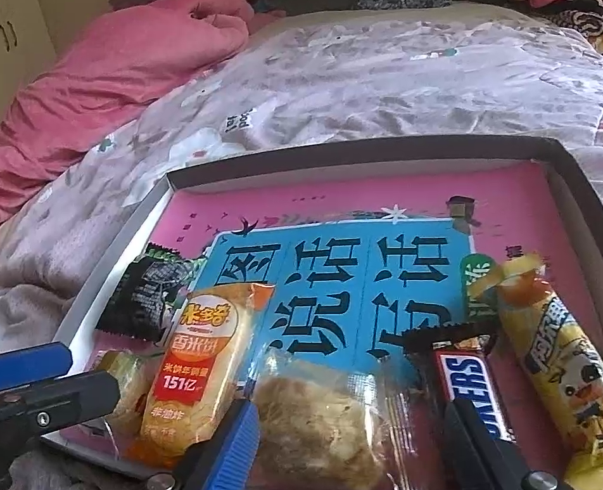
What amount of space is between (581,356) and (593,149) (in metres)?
0.216

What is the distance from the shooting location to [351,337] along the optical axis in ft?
0.572

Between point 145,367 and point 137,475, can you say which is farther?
point 145,367

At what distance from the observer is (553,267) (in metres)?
0.171

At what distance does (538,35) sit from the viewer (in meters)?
0.650

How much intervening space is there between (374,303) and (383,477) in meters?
0.093

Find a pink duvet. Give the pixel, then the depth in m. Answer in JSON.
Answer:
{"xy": [94, 82], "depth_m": 0.607}

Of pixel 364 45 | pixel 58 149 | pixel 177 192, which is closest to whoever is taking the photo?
pixel 177 192

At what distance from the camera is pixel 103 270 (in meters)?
0.239

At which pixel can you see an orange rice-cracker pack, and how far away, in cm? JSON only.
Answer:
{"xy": [197, 374], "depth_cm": 15.4}

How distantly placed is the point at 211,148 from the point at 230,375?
0.987ft

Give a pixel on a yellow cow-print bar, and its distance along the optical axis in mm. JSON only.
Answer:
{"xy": [574, 374], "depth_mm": 106}

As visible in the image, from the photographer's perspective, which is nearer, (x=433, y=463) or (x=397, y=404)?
(x=433, y=463)

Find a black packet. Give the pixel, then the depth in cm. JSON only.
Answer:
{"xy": [151, 299], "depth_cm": 20.3}

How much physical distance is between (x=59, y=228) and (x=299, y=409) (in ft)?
1.182

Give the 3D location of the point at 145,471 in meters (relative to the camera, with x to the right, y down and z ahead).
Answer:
(-0.064, 0.083, 0.123)

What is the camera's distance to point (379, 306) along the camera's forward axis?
0.184m

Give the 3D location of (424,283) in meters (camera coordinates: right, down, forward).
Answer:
(0.061, 0.018, 0.188)

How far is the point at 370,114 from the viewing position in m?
0.394

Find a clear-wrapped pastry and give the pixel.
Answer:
[321, 432]

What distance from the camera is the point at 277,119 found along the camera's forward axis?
42.9 cm

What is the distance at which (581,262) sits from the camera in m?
0.166
